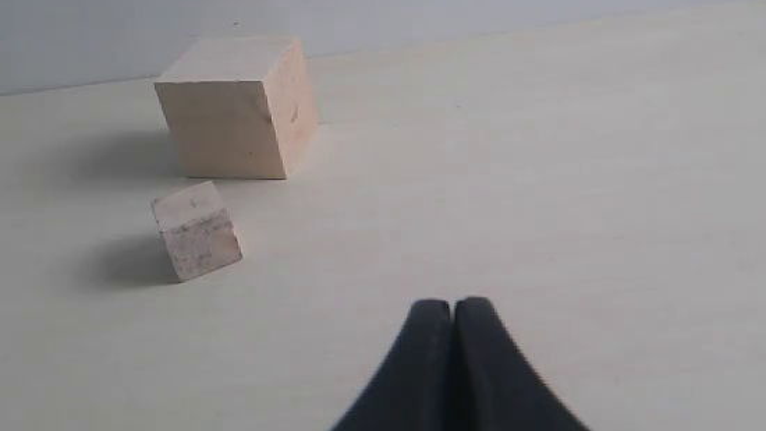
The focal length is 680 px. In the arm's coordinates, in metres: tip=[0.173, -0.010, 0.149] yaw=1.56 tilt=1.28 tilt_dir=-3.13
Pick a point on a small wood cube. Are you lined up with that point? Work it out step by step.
Small wood cube: pixel (197, 230)
Spot straight below the gripper: below the picture
Offset right in the picture ≈ -0.149 m
Offset up in the picture ≈ 0.213 m
Picture right, in the arm's axes = (cos(yaw), sin(yaw)) = (cos(1.56), sin(1.56)) = (0.011, 1.000)
Picture up, in the arm's axes = (-sin(yaw), cos(yaw)) = (-1.000, 0.011)
Move = offset right * picture right + offset up * picture up = -0.149 * (0.011, 1.000) + 0.213 * (-1.000, 0.011) = (-0.215, -0.147) m
Goal = tip + move = (0.173, -0.010) + (-0.215, -0.147) = (-0.042, -0.157) m
Length of the move = sqrt((-0.215)^2 + (-0.147)^2) = 0.260 m
Lined up (within 0.02 m)? 0.260 >= 0.02, so no
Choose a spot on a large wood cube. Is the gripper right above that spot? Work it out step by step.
Large wood cube: pixel (237, 109)
Spot straight below the gripper: below the picture
Offset right in the picture ≈ -0.145 m
Offset up in the picture ≈ 0.310 m
Picture right, in the arm's axes = (cos(yaw), sin(yaw)) = (cos(1.56), sin(1.56)) = (0.011, 1.000)
Picture up, in the arm's axes = (-sin(yaw), cos(yaw)) = (-1.000, 0.011)
Move = offset right * picture right + offset up * picture up = -0.145 * (0.011, 1.000) + 0.310 * (-1.000, 0.011) = (-0.312, -0.142) m
Goal = tip + move = (0.173, -0.010) + (-0.312, -0.142) = (-0.139, -0.152) m
Length of the move = sqrt((-0.312)^2 + (-0.142)^2) = 0.343 m
Lined up (within 0.02 m)? 0.343 >= 0.02, so no
